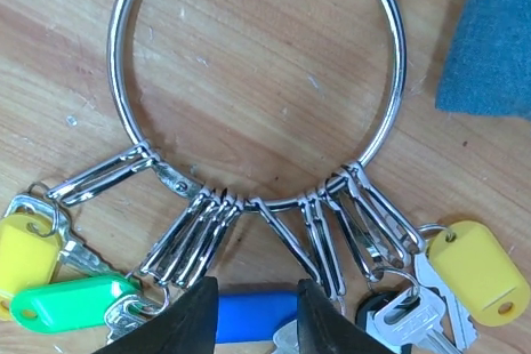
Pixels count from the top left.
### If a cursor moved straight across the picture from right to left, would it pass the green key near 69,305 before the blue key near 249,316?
No.

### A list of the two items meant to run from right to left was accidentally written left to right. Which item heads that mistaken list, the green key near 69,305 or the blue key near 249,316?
The green key.

